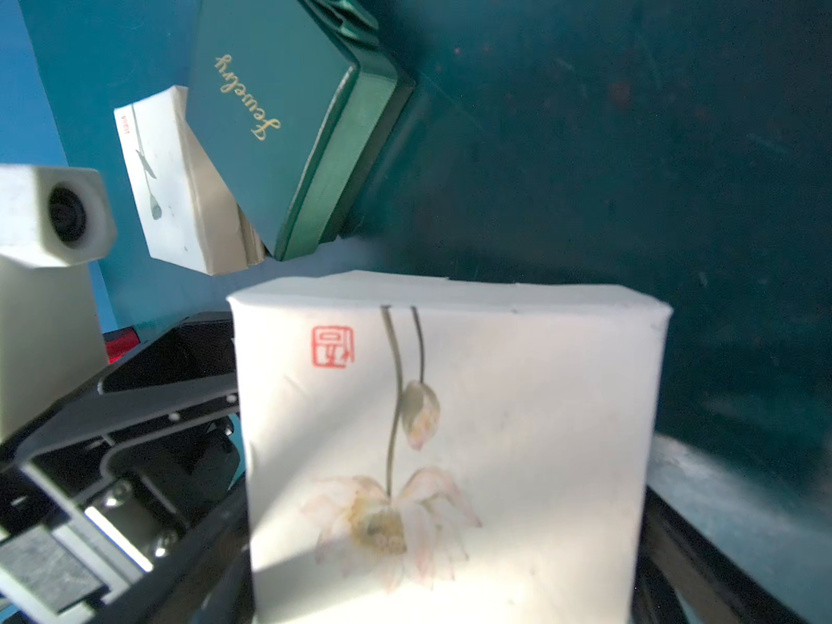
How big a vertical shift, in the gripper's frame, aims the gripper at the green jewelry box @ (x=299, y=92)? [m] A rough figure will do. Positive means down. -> -0.09
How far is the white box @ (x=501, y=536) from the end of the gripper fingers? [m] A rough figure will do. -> 0.03
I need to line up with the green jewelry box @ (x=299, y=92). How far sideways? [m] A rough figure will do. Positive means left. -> 0.05
